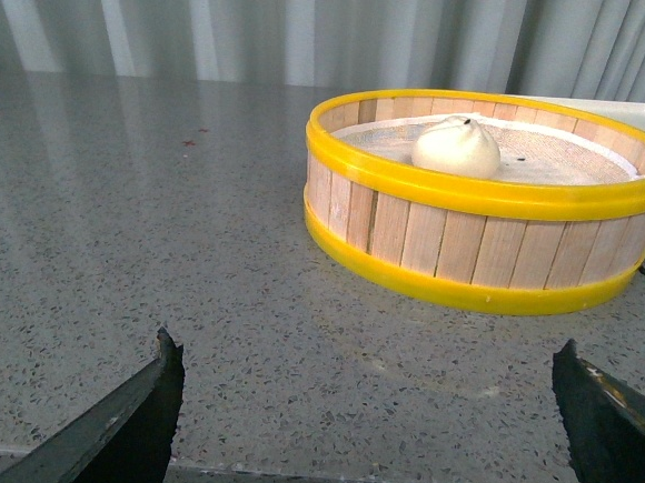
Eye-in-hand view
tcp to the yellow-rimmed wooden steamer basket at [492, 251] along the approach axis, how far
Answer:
4.1 inches from the fingertips.
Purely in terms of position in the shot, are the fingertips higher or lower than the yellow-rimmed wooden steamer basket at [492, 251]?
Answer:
The fingertips are lower in the shot.
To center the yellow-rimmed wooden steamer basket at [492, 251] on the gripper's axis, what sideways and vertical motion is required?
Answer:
It's 2.7 inches to the right and 1.0 inches down.
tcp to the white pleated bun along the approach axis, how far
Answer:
8.1 inches from the fingertips.
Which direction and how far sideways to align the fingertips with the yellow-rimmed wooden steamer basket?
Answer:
2.7 inches to the right, more or less.
